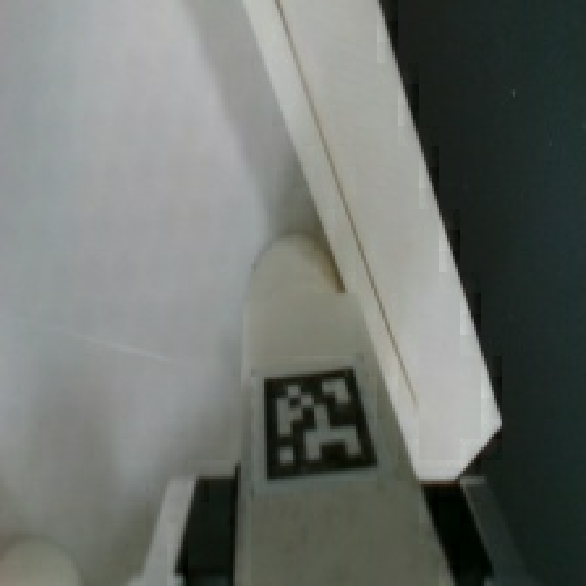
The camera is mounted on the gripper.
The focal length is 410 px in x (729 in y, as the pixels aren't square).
From the viewpoint of this photo, the spot at pixel (x=391, y=289) is 11.7 cm away.
The spot at pixel (x=43, y=270) is at a depth of 13.4 cm.
Of the two, the spot at pixel (x=265, y=296) and the spot at pixel (x=568, y=310), the farther is the spot at pixel (x=568, y=310).
The spot at pixel (x=380, y=142) sits 10.9 cm from the camera.
The actual distance between the spot at pixel (x=380, y=142) and the spot at pixel (x=391, y=289) is close to 2.4 cm.
The spot at pixel (x=370, y=223) has a depth from the camera of 11.3 cm.
The camera is separated from the spot at pixel (x=383, y=187) by 11.1 cm.
